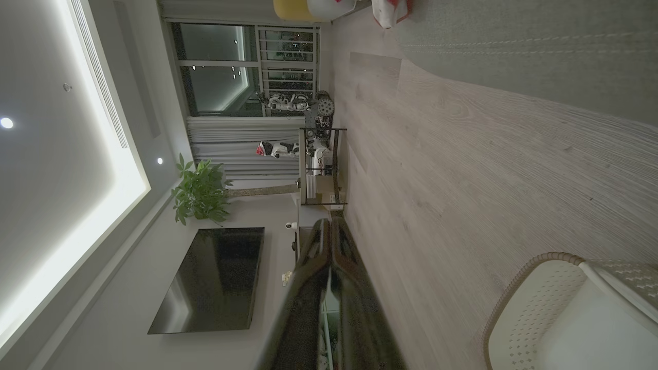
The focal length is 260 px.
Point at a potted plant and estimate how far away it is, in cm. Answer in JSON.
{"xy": [200, 193], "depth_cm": 378.5}
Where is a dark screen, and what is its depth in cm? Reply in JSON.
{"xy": [216, 278], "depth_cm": 251.1}
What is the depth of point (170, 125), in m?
3.810
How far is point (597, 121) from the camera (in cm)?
41.0
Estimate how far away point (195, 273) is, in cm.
260.5
